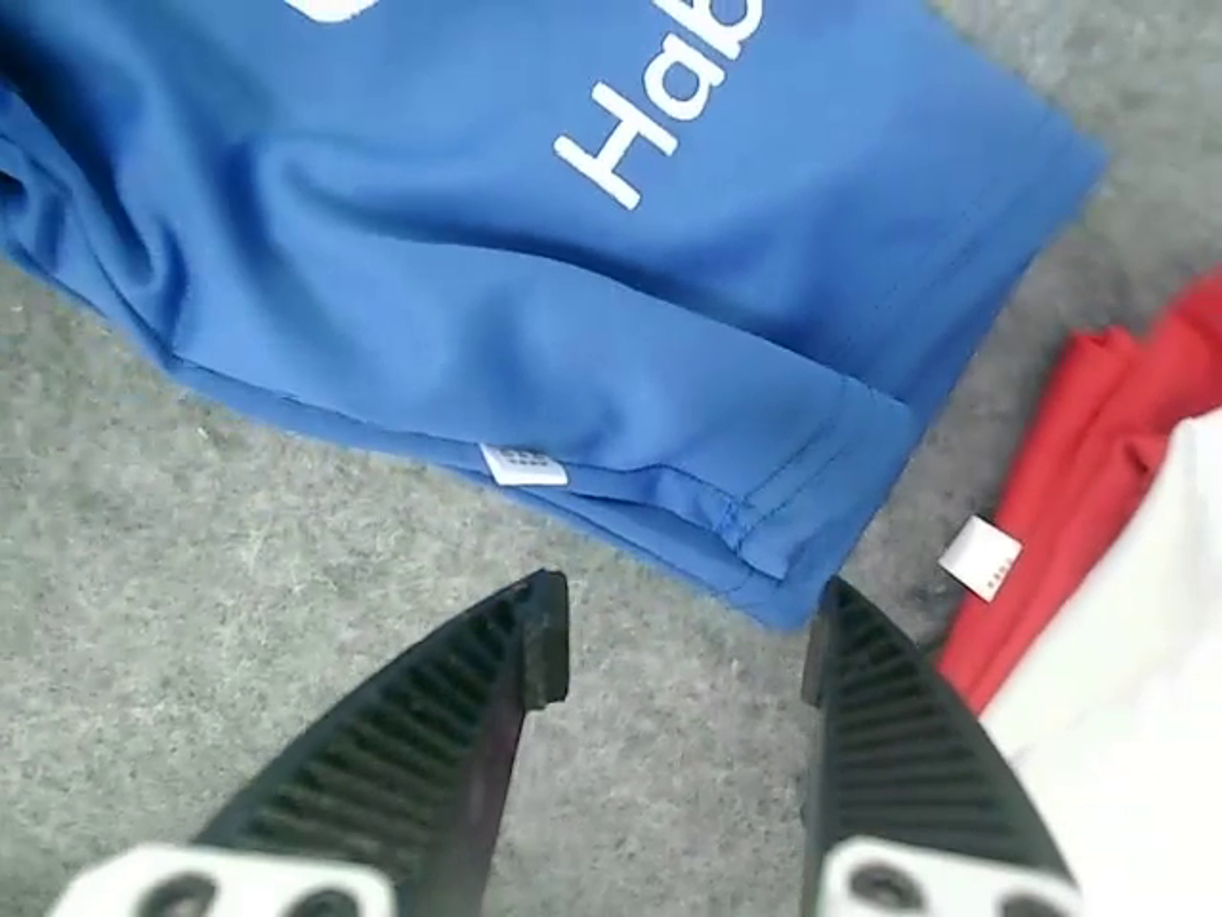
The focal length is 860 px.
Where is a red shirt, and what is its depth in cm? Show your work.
Location: (1089, 476)
Endpoints: (1025, 432), (1130, 515)
Size in the image = √((1130 - 1025)² + (515 - 432)²) = 134 px
Physical size ≈ 3.0 cm
Depth = focal length × physical size / size in the image = 860 × 3.0 / 134 = 19.3 cm
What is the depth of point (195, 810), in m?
0.227
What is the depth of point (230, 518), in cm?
20.3
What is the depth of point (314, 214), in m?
0.166
